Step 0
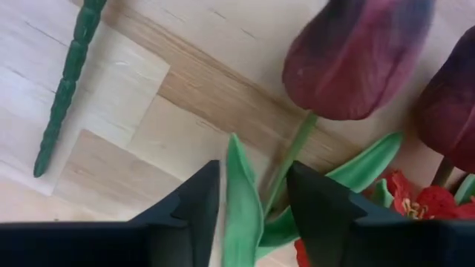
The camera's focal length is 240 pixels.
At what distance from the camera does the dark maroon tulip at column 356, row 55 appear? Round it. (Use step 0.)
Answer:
The camera sees the dark maroon tulip at column 356, row 55 at a depth of 0.07 m.
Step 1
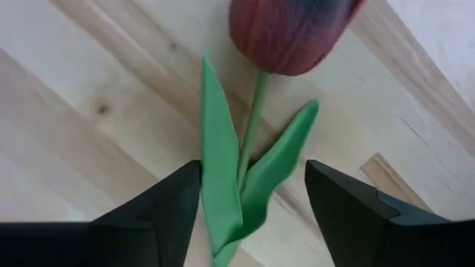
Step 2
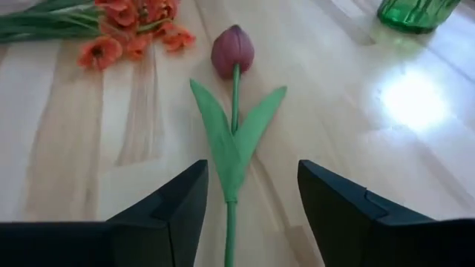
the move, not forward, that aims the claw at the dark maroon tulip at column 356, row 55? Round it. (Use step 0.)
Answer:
To line the gripper up with the dark maroon tulip at column 356, row 55, it should move 0.02 m to the right and 0.05 m up.
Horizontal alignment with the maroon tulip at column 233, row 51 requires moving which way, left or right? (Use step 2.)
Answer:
Relative to the end effector, the maroon tulip at column 233, row 51 falls on the left.
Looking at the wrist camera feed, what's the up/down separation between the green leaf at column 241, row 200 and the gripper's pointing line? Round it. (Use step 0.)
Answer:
In the tool frame, the up-or-down offset from the tool line to the green leaf at column 241, row 200 is 0.01 m down.
